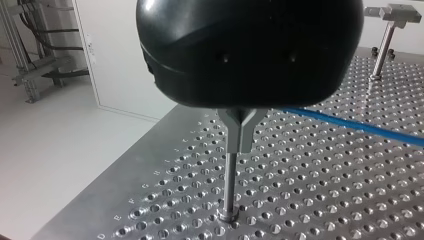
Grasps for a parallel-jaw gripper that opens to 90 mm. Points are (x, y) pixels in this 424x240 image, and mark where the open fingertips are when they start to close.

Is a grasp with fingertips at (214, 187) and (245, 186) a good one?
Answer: Yes

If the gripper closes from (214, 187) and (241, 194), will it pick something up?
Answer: Yes

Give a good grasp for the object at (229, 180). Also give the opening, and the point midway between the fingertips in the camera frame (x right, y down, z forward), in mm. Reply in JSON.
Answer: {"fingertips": [[219, 206], [238, 170]], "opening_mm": 43, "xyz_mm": [12, 48, 240]}

